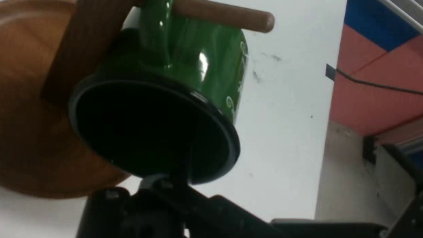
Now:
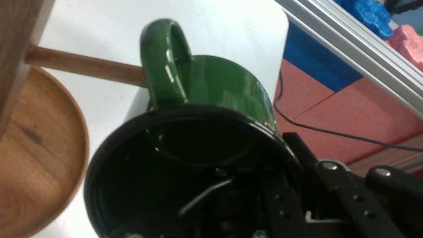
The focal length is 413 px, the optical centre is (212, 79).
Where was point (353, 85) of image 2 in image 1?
[406, 44]
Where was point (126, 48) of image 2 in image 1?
hidden
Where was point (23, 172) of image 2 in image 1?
hidden
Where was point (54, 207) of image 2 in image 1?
hidden
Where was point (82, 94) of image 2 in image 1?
hidden
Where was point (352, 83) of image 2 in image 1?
[405, 42]
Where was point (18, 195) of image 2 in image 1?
hidden
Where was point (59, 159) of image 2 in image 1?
hidden
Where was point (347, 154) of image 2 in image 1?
[396, 116]
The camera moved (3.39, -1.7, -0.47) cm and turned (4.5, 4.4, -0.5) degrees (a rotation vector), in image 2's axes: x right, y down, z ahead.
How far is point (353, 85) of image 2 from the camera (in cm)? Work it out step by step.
Same point in image 1: (406, 44)
Lens distortion: small
Corrected for the turn = (406, 44) rotated by (-4.5, -4.4, 0.5) degrees = (368, 79)
Parallax in x = 368 − 353 = 15 px
Pixels from centre = 368 − 212 = 156 px
Depth = (focal length × move right − pixels from centre × move ahead) ÷ parallax = (413 × 3.39 − 156 × (-0.47)) ÷ 15 = (1400.07 − (-73.32)) ÷ 15 = 1473.39 ÷ 15 = 98.2 cm
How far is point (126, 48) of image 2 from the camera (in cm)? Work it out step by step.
Same point in image 1: hidden, so can't triangulate
Depth by eye ≈ 41.1 cm
